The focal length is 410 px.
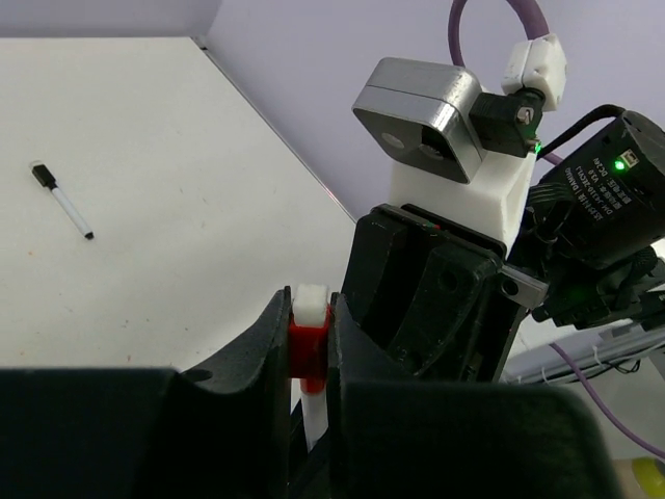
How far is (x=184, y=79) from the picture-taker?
28.91 inches

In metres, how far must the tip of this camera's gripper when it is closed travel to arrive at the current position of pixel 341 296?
0.016

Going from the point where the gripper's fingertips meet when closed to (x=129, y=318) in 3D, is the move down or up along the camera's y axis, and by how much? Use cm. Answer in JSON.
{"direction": "down", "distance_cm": 5.7}

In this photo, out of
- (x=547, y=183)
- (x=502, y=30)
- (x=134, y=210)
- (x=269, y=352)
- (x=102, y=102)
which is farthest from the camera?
(x=502, y=30)

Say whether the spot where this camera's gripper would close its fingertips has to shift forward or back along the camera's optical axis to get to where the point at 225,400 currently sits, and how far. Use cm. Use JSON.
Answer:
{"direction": "back", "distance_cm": 10.1}

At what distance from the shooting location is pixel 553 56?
0.129m

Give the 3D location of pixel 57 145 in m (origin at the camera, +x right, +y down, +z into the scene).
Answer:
(-0.347, -0.136, 0.510)

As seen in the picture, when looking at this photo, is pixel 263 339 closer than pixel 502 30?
Yes

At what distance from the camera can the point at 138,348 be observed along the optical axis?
0.445 meters

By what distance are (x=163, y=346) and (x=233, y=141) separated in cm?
40.4

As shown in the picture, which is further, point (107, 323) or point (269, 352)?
point (107, 323)

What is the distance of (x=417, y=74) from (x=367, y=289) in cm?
8.2

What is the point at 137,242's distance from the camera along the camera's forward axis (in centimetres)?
50.9

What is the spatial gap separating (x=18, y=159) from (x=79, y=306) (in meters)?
0.197

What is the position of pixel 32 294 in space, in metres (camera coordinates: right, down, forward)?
(-0.302, 0.043, 0.408)

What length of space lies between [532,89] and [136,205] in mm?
519

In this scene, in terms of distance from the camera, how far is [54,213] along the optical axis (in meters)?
0.464

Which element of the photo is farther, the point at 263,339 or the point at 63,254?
the point at 63,254

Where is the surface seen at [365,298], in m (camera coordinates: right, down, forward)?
(0.014, 0.019, 0.166)

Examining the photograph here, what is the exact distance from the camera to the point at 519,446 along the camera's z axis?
3.1 cm

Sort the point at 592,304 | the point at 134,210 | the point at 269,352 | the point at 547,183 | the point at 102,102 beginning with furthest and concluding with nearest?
the point at 102,102 > the point at 134,210 > the point at 592,304 > the point at 547,183 > the point at 269,352

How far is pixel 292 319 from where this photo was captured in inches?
4.67

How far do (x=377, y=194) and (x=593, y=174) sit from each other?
670 mm

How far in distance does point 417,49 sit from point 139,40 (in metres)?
0.489

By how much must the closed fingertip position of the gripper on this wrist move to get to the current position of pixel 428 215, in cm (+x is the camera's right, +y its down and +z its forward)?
(4.7, -3.3, 2.2)

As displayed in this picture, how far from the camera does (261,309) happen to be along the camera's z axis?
0.575 meters

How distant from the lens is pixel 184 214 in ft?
1.897
